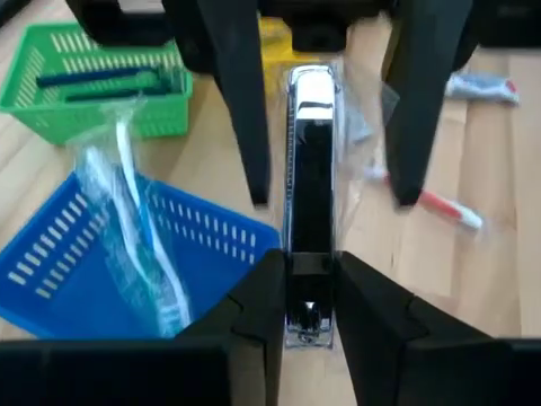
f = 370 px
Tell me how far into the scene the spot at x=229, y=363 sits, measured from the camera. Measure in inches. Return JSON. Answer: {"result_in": 1.5}
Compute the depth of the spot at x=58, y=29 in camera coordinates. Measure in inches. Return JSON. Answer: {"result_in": 13.5}
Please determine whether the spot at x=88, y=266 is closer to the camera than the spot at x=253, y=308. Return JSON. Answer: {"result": false}
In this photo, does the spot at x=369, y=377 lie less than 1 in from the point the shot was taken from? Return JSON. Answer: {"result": false}
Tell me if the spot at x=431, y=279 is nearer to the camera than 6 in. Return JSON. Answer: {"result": false}
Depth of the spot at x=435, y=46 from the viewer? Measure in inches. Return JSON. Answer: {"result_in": 3.7}
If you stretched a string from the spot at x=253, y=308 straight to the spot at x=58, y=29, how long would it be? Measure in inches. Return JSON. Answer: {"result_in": 15.0}
